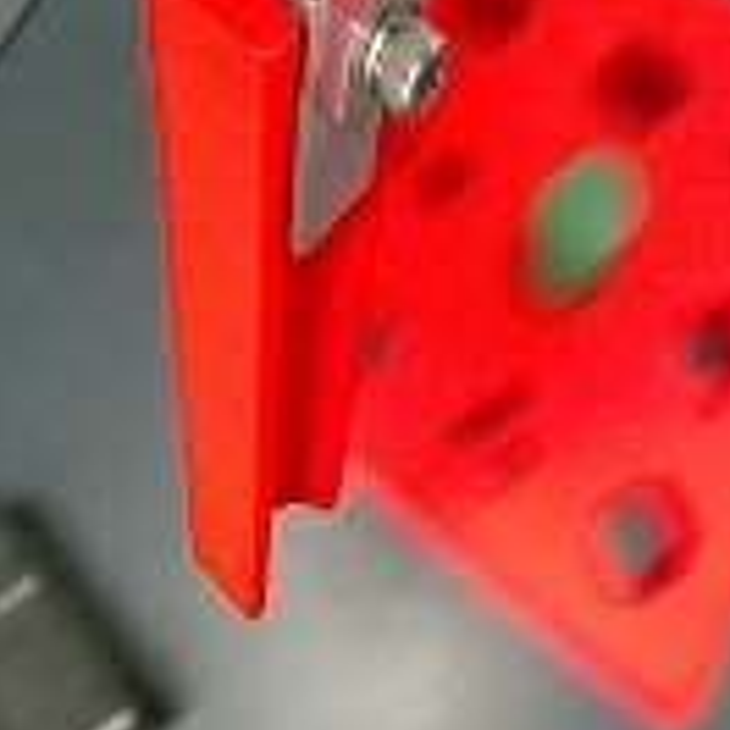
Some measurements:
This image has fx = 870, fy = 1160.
[request] Tell me how far into the scene the spot at <52, 235> sits, measured from the camera. In cm, please. Don't use digits.
[reply] Forty-eight centimetres.
[request] Range to the spot at <682, 417> in cm? Don't use digits.
[reply] Thirty-nine centimetres.
[request] Judging from the image, how far is the spot at <555, 384> from the spot at <30, 483> in cm? Don't use digits.
[reply] Twenty-eight centimetres.
[request] Depth to the spot at <218, 8>, please. In cm, please. Don't use digits.
[reply] Eleven centimetres.
[request] Camera distance of the spot at <30, 483> in cm? Don't use digits.
[reply] Forty-six centimetres.
[request] the depth at the spot at <323, 594> in cm? Don't use digits.
[reply] Forty-four centimetres.
[request] From where this photo was taken, how far away is the spot at <555, 384> in cm? Don't use digits.
[reply] Forty centimetres.
